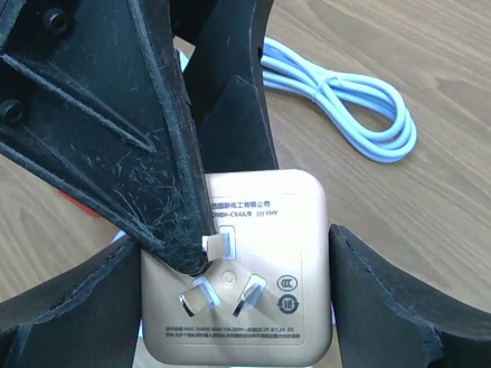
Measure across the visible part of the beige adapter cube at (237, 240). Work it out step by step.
Real size ≈ 5.5 cm
Edge pixels: (237, 172), (237, 365)
Size in pixels = 365 − 172 = 193 px
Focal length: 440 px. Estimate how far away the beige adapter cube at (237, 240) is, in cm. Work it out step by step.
Depth = focal length × real size / size in pixels = 440 × 5.5 / 193 = 12.5 cm
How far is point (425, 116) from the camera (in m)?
0.38
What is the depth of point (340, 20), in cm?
44.6
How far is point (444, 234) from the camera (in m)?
0.33
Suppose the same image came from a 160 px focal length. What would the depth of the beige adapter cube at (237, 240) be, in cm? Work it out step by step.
Depth = focal length × real size / size in pixels = 160 × 5.5 / 193 = 4.6 cm
